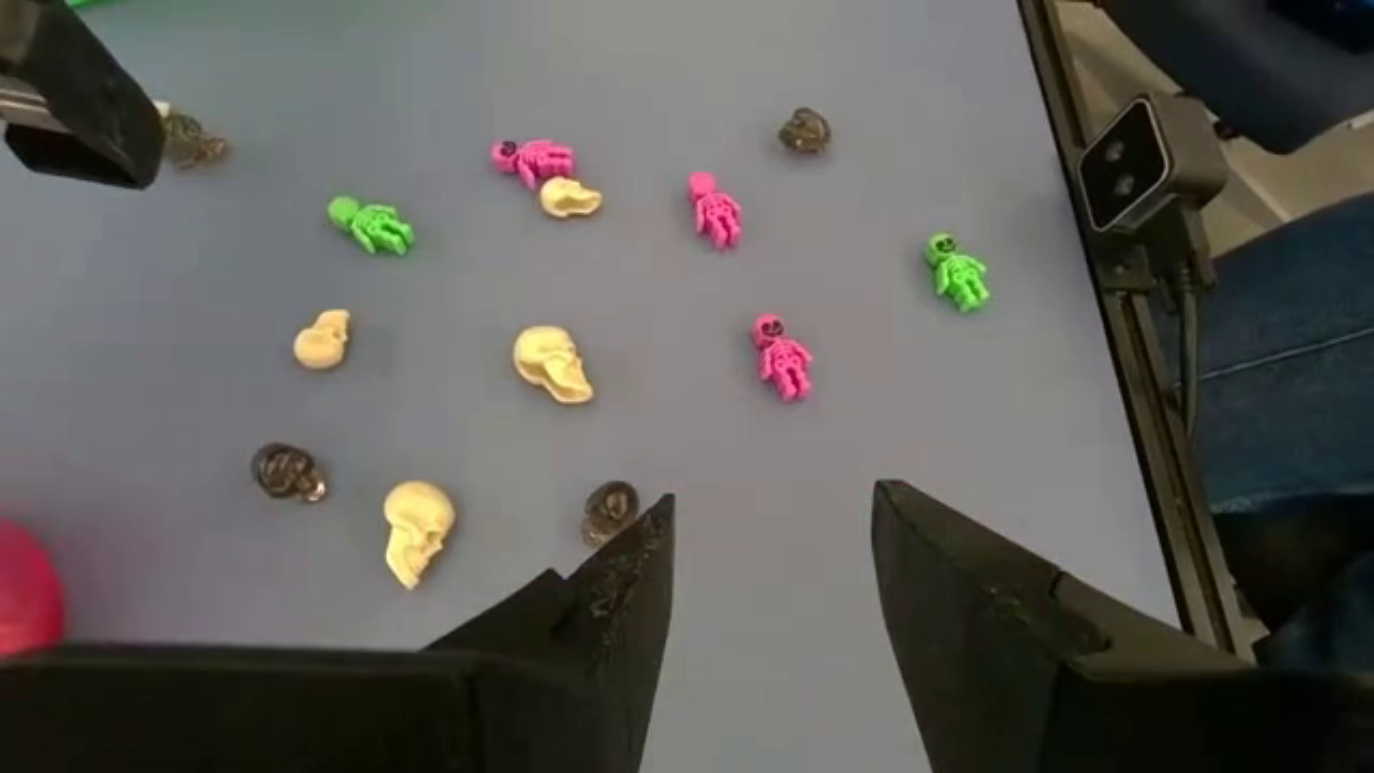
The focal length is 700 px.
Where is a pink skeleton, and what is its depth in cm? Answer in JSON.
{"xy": [784, 357], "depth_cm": 26.5}
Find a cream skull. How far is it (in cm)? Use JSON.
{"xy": [417, 507], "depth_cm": 22.7}
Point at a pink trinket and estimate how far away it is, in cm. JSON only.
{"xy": [718, 211], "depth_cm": 29.2}
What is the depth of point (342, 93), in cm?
31.8
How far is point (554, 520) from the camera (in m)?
0.244
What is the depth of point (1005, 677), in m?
0.066
